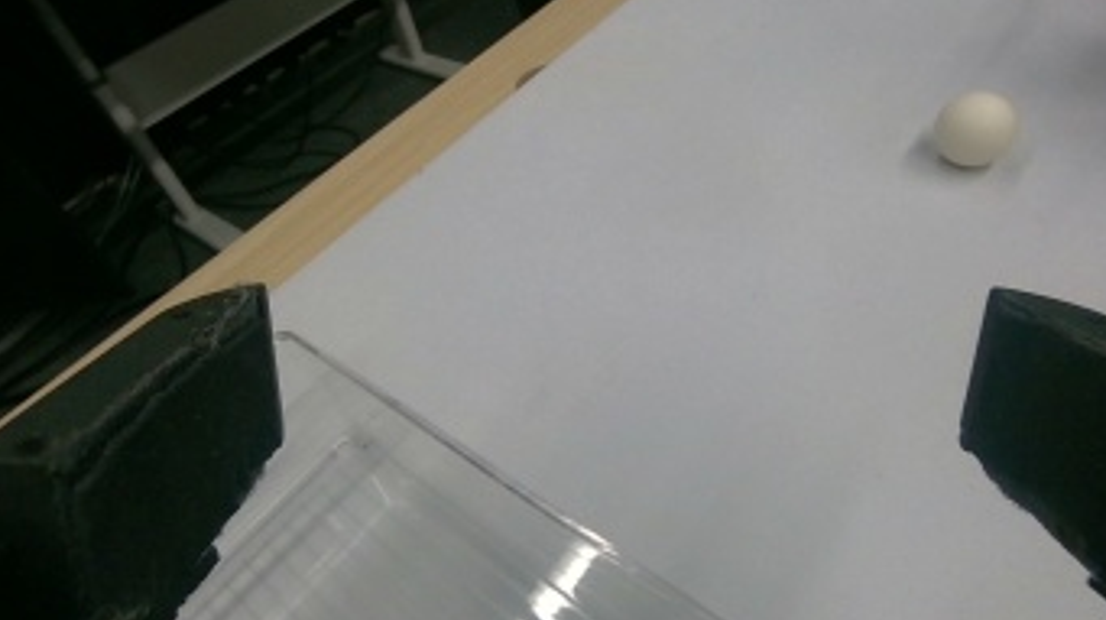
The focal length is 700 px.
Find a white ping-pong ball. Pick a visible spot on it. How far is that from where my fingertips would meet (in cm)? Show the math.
Where the fingertips would meet: at (621, 303), depth ≈ 11.2 cm
White ping-pong ball: at (974, 124), depth ≈ 36.1 cm
Forward = object depth - fingertip depth = 36.1 - 11.2 = 24.9 cm
Right of the fingertips ≈ 20.7 cm
Down from the fingertips ≈ -7.7 cm
Distance = sqrt(forward^2 + right^2 + down^2) = sqrt(24.9^2 + 20.7^2 + (-7.7)^2) = 33.3 cm
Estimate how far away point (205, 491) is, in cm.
6.9
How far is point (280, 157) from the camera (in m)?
1.851
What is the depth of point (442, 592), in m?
0.275
